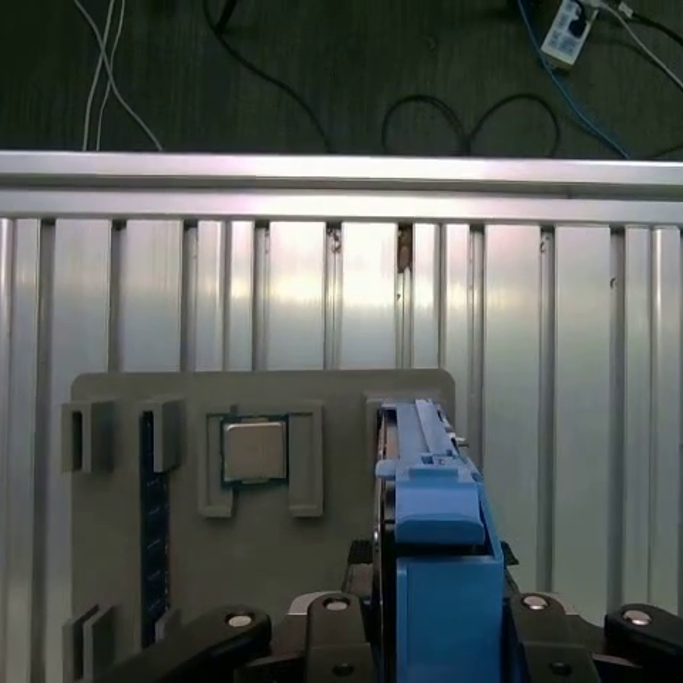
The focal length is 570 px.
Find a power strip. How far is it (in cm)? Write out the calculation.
Location: (561, 46)
Edge pixels: (551, 27), (583, 41)
Size in pixels = sqrt((583 - 551)^2 + (41 - 27)^2) = 35 px
Actual size ≈ 7.4 cm
Distance from the camera = focal length * actual size / size in pixels = 570 * 7.4 / 35 = 120.5 cm
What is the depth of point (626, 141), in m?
1.177
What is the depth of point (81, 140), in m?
1.164
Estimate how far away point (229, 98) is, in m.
1.166
